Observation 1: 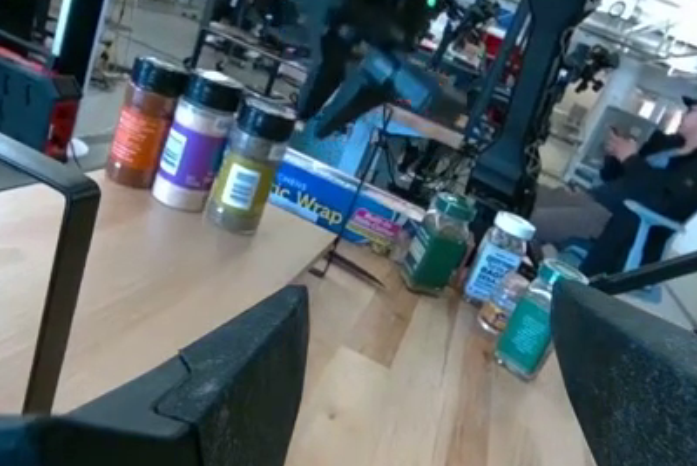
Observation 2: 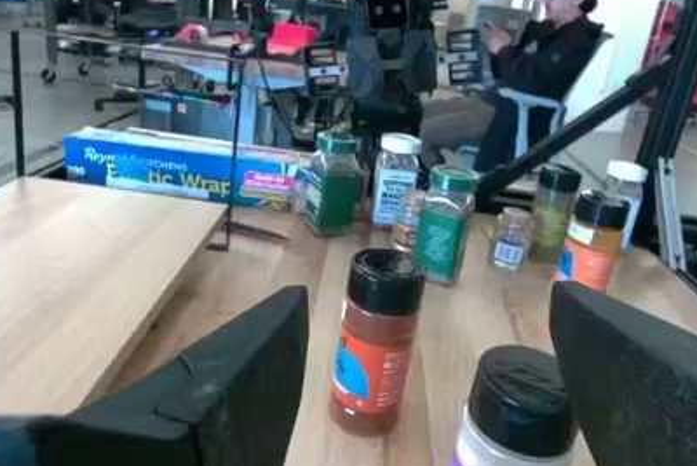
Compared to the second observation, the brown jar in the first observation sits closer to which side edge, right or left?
left

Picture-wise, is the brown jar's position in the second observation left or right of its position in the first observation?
right

